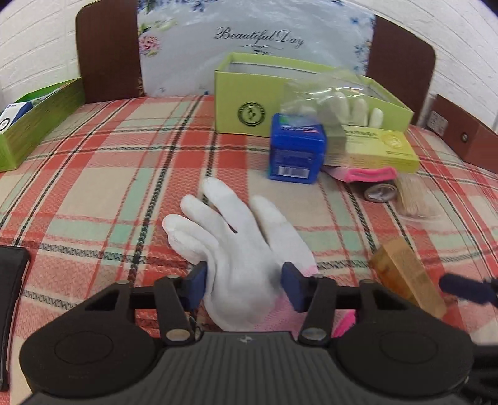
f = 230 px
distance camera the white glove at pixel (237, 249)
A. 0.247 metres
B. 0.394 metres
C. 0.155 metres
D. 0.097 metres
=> C
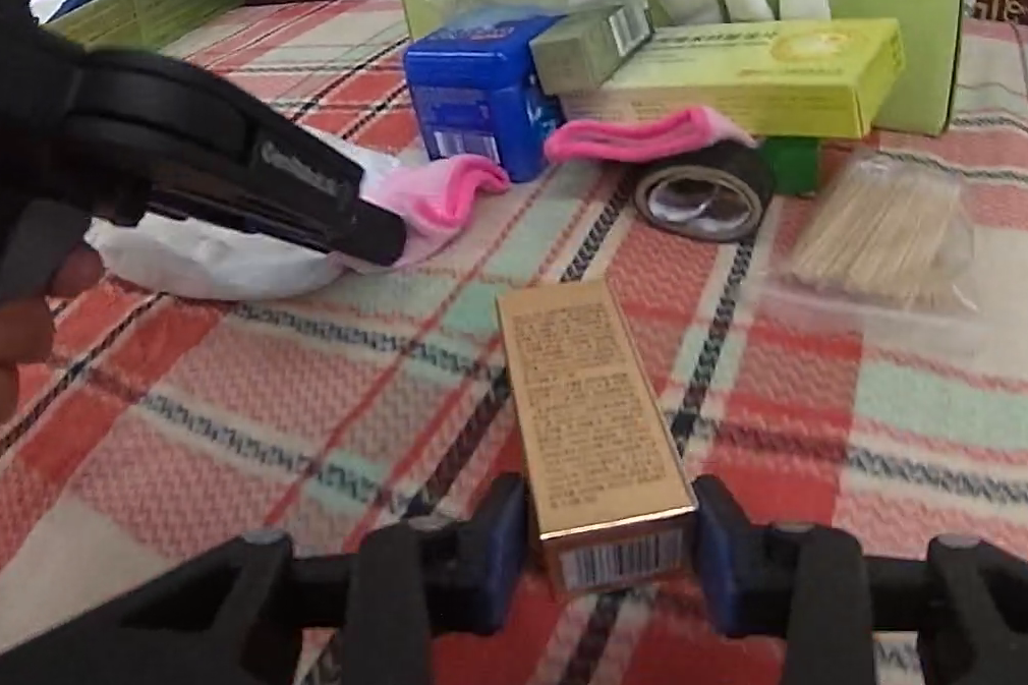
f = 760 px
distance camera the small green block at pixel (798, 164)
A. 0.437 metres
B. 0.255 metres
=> B
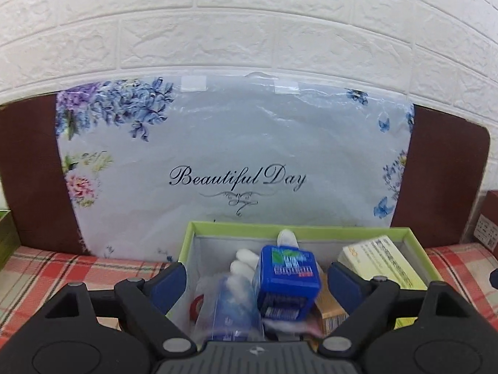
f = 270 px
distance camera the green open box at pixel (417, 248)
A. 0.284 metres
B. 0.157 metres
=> A
